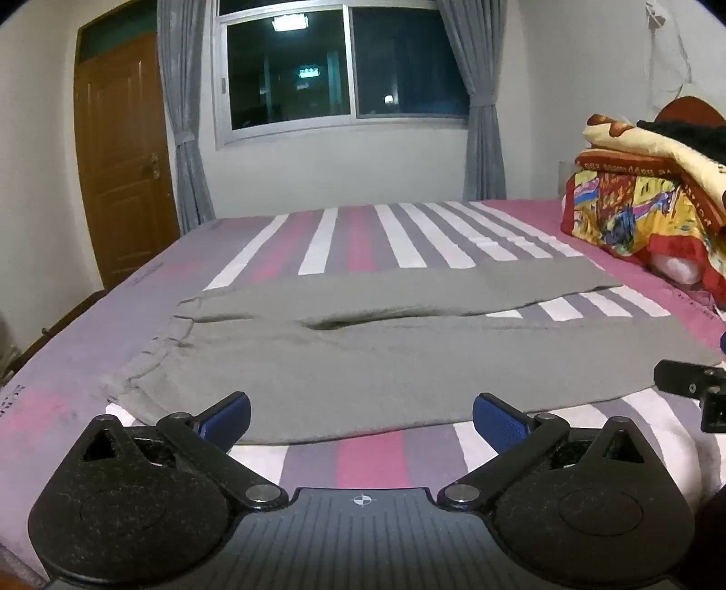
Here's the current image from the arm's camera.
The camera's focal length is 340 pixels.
Along the camera's viewing axis, point (339, 158) is one hundred ninety-five centimetres out.
The distance between the lens and point (632, 345) is thirty-seven centimetres.
For point (155, 161) versus point (487, 218), closer to the camera is point (487, 218).
Point (291, 528) lies at roughly five centimetres from the camera.
Point (497, 160) lies at roughly one hundred eighty-nine centimetres from the camera.
As the crow flies, point (339, 158) to point (291, 528) is two hundred sixteen centimetres.
